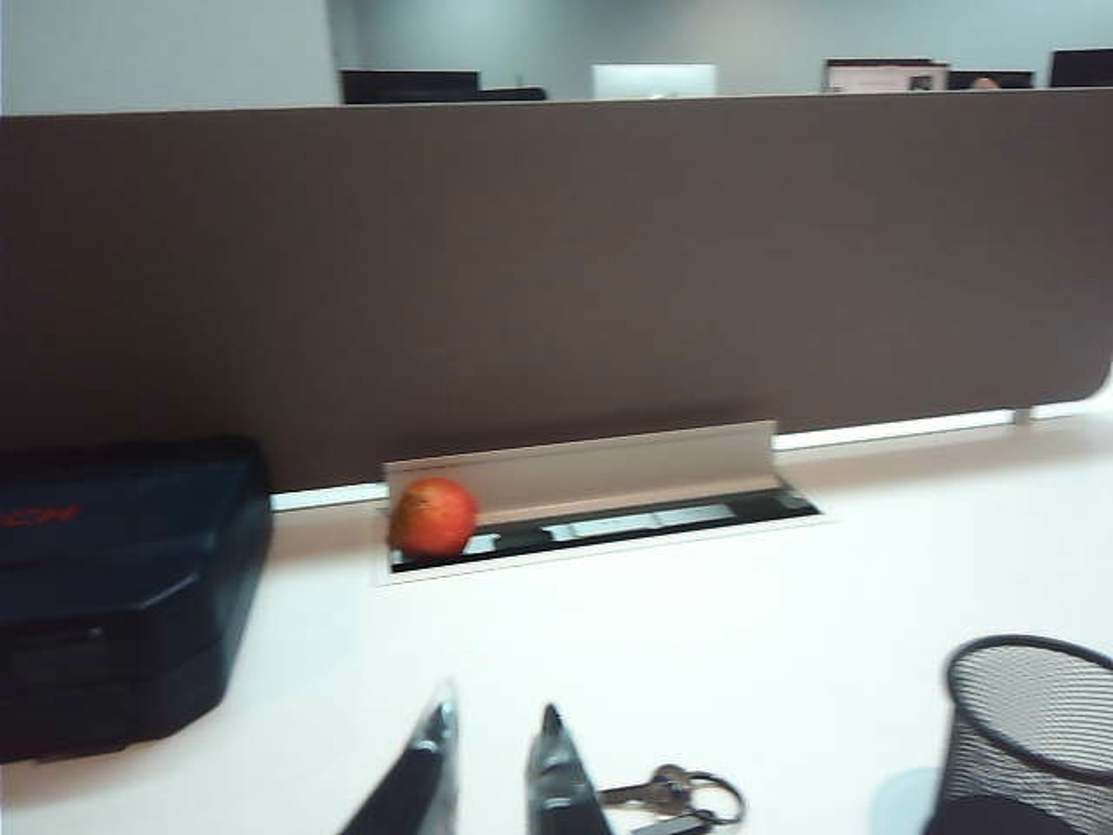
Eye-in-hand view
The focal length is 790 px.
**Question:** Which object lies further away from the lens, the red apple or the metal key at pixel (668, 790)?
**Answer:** red apple

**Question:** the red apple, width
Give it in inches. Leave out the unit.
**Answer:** 2.7

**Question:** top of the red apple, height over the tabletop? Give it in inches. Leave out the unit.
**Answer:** 2.1

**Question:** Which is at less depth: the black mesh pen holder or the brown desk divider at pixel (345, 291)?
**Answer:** black mesh pen holder

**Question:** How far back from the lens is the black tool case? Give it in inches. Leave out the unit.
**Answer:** 18.2

